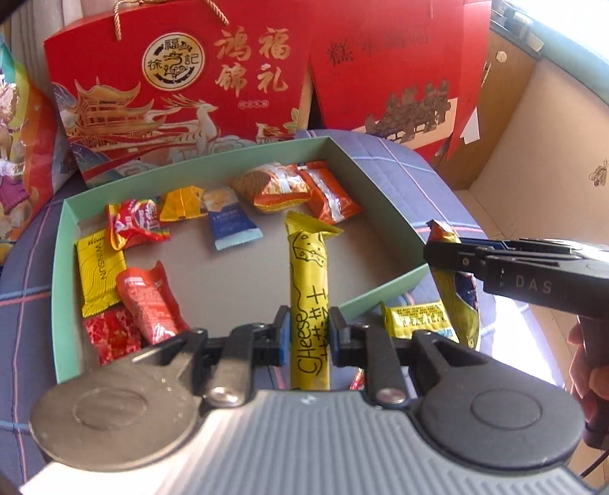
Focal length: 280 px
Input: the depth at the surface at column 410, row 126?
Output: Approximately 58.7 cm.
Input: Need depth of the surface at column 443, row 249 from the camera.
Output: Approximately 17.8 cm.
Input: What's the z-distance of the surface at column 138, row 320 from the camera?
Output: Approximately 22.2 cm.
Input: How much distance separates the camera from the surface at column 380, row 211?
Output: Approximately 34.1 cm.
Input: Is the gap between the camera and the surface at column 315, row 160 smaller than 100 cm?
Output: Yes.
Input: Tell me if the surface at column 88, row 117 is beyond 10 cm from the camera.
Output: Yes.
